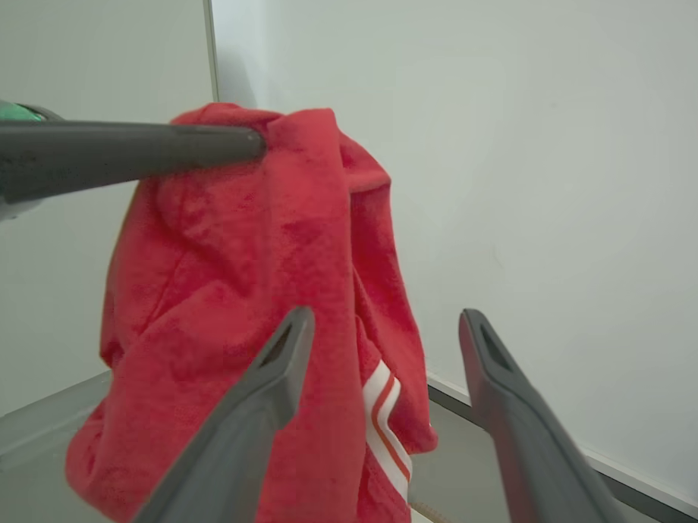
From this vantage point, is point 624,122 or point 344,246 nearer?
point 344,246

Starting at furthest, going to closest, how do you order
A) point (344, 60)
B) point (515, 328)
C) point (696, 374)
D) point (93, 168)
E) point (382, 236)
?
point (344, 60) → point (515, 328) → point (696, 374) → point (382, 236) → point (93, 168)

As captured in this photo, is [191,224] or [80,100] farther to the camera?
[80,100]

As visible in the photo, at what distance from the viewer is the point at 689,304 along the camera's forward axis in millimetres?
431

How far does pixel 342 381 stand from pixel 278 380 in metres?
0.047

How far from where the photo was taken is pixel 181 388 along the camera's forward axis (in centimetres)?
13.0

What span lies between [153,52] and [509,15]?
1.895ft

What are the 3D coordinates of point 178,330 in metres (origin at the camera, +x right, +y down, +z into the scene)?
(-0.057, 0.023, 0.130)

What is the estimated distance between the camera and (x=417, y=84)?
2.161 feet

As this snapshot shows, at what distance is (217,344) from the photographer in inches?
5.04

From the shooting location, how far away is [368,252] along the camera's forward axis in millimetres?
157

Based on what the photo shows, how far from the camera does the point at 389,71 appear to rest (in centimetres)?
69.2

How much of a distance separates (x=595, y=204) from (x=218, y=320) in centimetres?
54.1

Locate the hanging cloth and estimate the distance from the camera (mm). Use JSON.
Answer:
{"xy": [241, 243], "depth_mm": 133}

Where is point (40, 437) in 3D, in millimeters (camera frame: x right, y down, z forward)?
(-554, 316, 678)

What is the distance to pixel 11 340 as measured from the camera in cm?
60.1

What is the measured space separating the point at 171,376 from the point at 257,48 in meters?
0.985

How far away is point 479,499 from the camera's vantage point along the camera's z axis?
0.576 m
